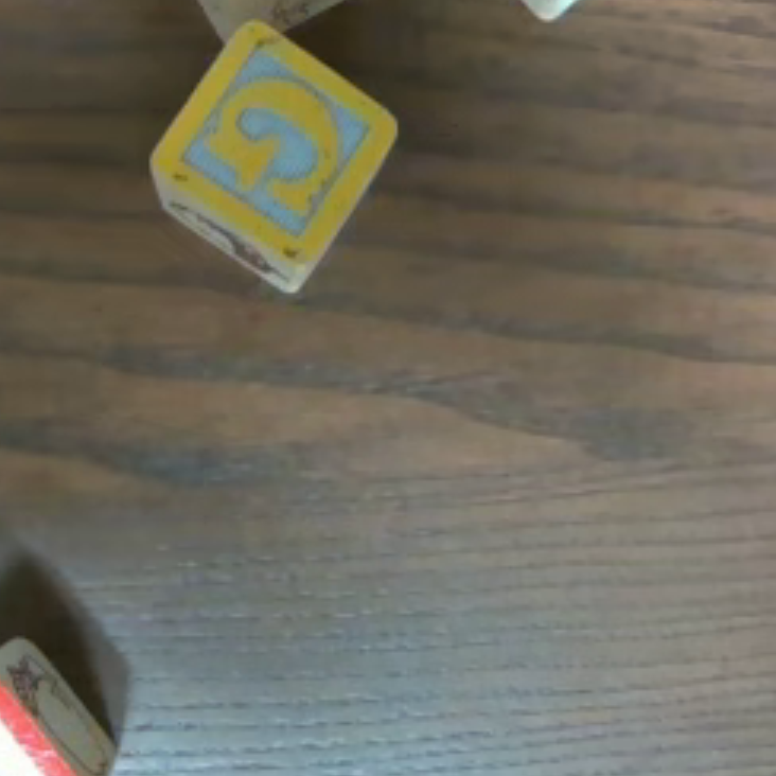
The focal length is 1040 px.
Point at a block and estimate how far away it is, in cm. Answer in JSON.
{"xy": [275, 144], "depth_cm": 16.6}
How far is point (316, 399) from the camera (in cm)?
19.9
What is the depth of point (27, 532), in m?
0.19
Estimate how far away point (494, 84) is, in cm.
20.3
